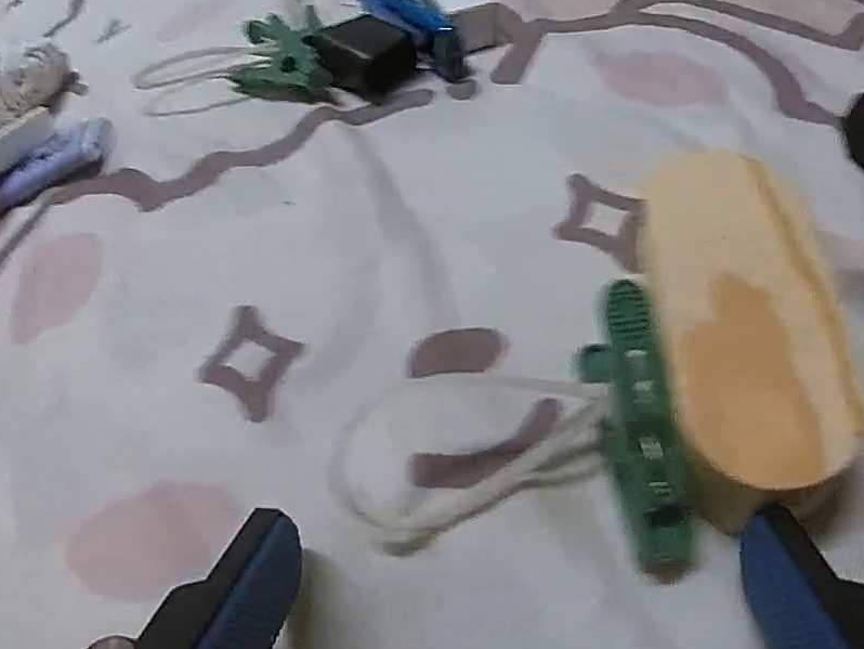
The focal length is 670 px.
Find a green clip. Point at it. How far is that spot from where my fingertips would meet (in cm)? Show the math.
Where the fingertips would meet: pixel (513, 516), depth: about 13.1 cm
Green clip: pixel (639, 437), depth: about 12.2 cm
Forward = object depth - fingertip depth = 12.2 - 13.1 = -0.9 cm
Right of the fingertips: about 2.4 cm
Down from the fingertips: about -1.7 cm
Distance = sqrt(forward^2 + right^2 + down^2) = sqrt((-0.9)^2 + 2.4^2 + (-1.7)^2) = 3.1 cm
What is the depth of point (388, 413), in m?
0.146
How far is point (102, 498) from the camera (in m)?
0.138
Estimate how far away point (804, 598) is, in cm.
8.7
